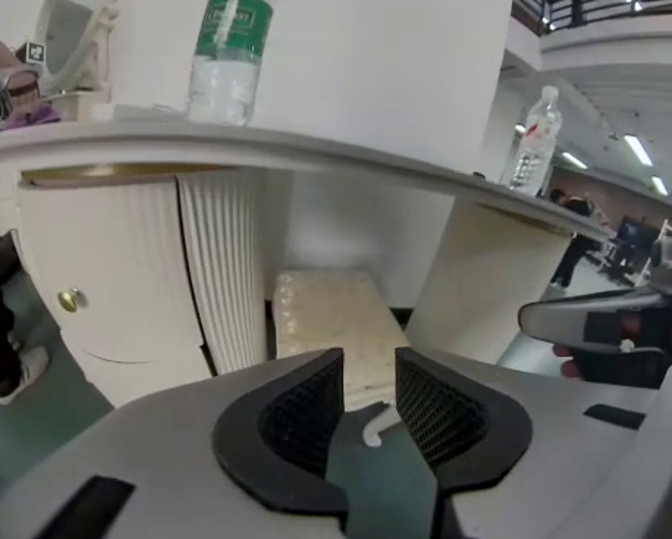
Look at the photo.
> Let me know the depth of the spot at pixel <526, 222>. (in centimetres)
Maybe 27.2 cm.
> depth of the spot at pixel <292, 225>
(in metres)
It's roughly 0.739 m from the lens.
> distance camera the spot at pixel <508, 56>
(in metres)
Depth: 1.432 m.
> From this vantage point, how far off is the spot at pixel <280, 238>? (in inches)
Close to 29.9 in.
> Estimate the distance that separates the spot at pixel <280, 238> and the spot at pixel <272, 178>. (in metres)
~0.205 m
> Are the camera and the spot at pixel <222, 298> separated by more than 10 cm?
Yes.
